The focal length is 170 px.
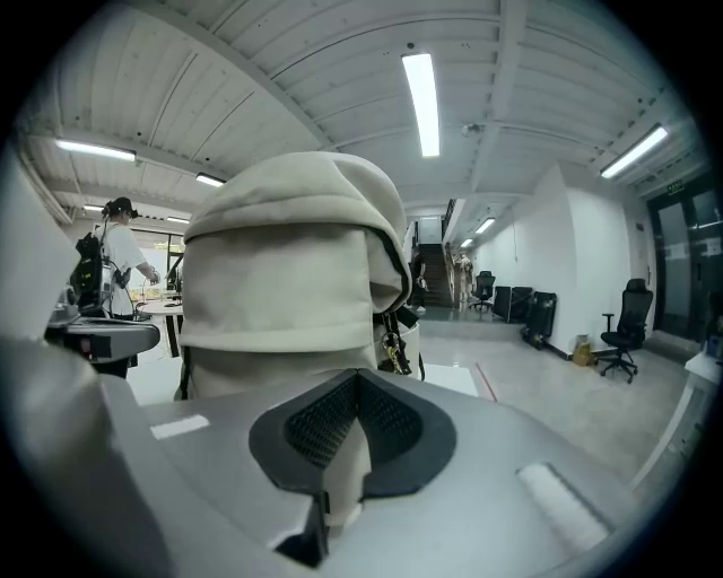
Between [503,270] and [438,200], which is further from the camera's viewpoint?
[503,270]

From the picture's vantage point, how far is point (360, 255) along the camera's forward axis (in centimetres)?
12.8

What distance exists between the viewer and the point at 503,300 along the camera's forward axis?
8.797 ft

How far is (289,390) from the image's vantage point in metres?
0.069

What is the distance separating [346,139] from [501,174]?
2.564 metres

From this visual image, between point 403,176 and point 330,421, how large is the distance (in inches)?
133.94

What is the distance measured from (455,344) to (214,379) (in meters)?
3.054

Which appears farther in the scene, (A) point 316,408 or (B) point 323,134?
(B) point 323,134

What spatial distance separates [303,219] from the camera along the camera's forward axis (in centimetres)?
13.1

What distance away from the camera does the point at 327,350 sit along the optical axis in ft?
0.388

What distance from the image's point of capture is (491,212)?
3327 mm

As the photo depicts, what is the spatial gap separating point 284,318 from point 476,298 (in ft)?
16.508

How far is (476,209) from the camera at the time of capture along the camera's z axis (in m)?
3.407

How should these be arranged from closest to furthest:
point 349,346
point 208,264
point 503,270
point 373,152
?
point 349,346 → point 208,264 → point 373,152 → point 503,270

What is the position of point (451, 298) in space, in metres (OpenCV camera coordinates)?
(2.562, 0.346, 4.405)

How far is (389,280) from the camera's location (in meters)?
0.183

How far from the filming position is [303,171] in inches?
5.24

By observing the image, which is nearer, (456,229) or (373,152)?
(373,152)

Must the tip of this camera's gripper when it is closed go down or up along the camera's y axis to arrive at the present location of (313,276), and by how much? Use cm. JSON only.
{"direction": "up", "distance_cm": 6.1}

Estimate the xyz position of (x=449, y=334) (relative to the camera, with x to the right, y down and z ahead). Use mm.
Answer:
(1683, 916, 2920)

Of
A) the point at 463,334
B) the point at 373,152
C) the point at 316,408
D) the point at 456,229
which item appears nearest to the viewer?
the point at 316,408

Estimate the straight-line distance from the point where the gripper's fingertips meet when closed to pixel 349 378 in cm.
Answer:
1.3

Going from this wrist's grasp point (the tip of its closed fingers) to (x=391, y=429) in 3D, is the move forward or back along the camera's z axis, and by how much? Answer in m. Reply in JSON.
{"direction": "back", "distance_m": 0.038}

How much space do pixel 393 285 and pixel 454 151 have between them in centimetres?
291.4

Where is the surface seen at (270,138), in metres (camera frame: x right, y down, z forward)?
(-1.158, -1.925, 1.625)

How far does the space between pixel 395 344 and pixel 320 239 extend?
15.6cm

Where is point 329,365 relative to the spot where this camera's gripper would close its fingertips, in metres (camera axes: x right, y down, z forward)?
(-0.017, 0.008, 0.017)
